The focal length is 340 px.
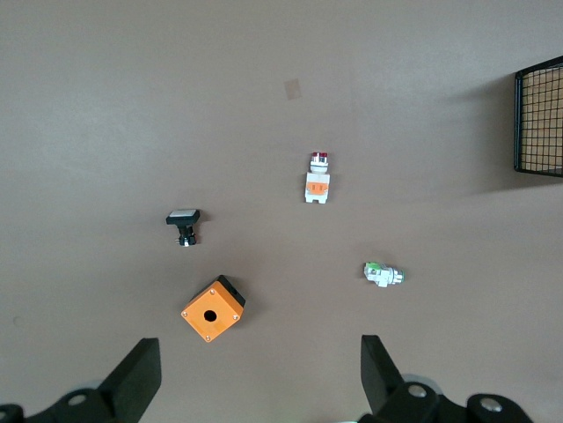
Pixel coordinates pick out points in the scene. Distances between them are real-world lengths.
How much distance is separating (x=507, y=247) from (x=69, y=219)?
77.9 cm

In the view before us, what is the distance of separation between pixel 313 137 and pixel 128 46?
0.33 meters

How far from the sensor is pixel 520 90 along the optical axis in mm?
527

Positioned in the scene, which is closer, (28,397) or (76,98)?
(76,98)

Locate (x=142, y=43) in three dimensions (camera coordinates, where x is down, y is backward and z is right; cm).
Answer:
(-27.6, -54.4, -22.7)

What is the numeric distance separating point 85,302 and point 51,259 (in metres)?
0.10

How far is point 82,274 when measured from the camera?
639 mm

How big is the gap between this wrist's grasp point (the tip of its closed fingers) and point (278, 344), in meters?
0.52

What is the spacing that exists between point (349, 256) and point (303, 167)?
177 mm

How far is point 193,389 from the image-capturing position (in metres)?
0.68

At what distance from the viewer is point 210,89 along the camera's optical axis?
1.818 ft

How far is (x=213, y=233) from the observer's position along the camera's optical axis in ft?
2.00

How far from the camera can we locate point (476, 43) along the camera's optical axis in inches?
20.47

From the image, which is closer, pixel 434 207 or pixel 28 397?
pixel 434 207

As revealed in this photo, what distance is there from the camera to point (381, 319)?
0.63m

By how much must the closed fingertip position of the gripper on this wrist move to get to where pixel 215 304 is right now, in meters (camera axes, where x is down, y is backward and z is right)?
(0.086, -0.402, -0.103)

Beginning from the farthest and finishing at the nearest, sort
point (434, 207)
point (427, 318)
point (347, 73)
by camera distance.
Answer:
1. point (427, 318)
2. point (434, 207)
3. point (347, 73)

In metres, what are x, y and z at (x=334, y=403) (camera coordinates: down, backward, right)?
(0.373, -0.673, 0.100)

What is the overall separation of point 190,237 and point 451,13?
0.55 m

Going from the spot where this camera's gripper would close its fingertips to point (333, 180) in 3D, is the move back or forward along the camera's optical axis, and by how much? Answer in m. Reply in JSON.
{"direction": "forward", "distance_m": 0.413}

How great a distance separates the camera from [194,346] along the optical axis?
2.169 ft

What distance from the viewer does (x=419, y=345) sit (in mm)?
637

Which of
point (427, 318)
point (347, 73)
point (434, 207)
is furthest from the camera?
point (427, 318)

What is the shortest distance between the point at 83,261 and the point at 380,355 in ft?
2.14

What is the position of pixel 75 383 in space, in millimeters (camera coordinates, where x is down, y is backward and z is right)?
(345, -694, -429)

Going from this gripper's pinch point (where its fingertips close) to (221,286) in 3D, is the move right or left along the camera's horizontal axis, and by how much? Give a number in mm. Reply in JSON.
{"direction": "left", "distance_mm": 99}

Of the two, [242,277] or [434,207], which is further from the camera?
[242,277]
